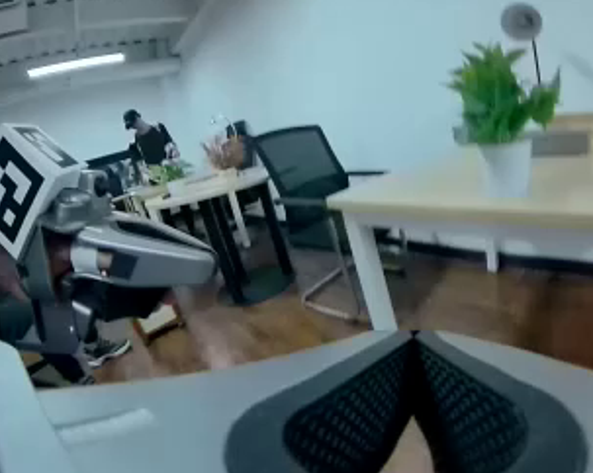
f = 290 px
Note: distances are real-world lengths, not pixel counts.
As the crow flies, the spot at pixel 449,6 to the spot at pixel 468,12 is 0.112 m.
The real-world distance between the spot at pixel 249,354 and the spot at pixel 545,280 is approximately 1.469 m.
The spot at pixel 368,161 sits 1.843 m from the camera.
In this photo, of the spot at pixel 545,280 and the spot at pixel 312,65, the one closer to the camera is the spot at pixel 545,280.
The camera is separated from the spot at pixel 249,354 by 1.481 m.
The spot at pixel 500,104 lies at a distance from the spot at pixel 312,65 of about 1.896 m.
